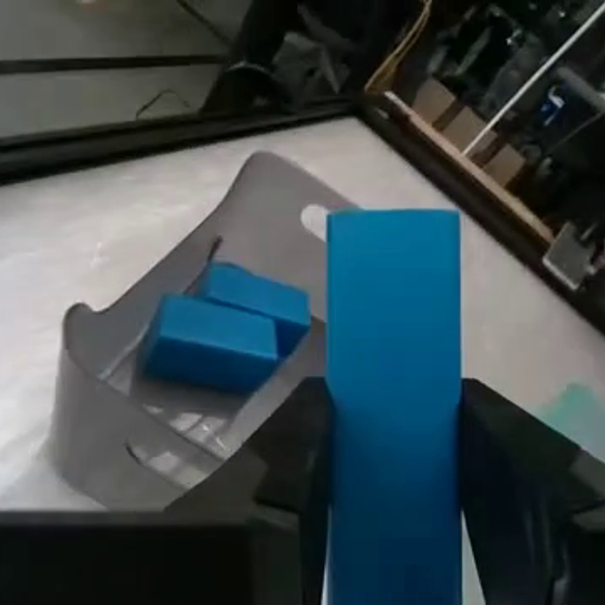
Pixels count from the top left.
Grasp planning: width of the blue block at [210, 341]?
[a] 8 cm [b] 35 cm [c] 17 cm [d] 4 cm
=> d
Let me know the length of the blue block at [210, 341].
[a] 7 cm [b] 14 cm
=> a
